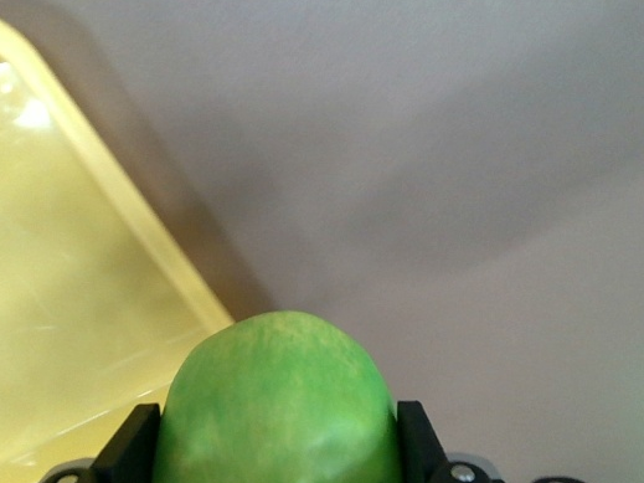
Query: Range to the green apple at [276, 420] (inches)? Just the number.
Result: 4.9
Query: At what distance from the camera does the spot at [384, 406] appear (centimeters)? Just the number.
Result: 14.3
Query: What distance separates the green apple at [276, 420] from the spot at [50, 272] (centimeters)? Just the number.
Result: 22.5
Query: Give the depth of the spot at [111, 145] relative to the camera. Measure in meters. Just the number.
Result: 0.263
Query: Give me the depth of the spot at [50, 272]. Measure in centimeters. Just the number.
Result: 28.6
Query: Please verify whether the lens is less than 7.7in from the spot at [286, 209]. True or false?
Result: False
